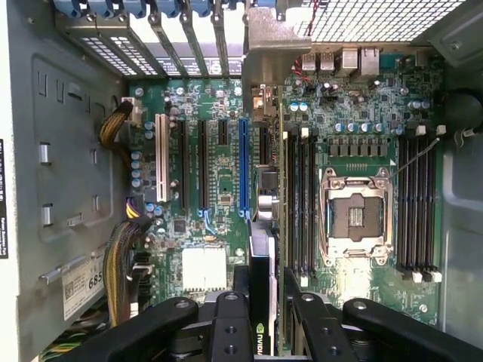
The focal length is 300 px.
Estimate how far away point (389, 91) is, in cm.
30.1
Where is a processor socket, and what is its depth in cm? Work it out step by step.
Position in the image: (355, 204)
Edges: (355, 177), (356, 257)
Span in the image = √((356 − 355)² + (257 − 177)²) = 80 px
Physical span ≈ 8.2 cm
Distance from the camera = focal length × physical span / span in the image = 300 × 8.2 / 80 = 30.8 cm
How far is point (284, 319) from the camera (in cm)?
13.3
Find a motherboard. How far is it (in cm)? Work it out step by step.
Position in the image: (200, 151)
Edges: (132, 186), (441, 189)
Span in the image = √((441 − 132)² + (189 − 186)²) = 309 px
Physical span ≈ 31.6 cm
Distance from the camera = focal length × physical span / span in the image = 300 × 31.6 / 309 = 30.7 cm
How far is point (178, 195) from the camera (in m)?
0.30
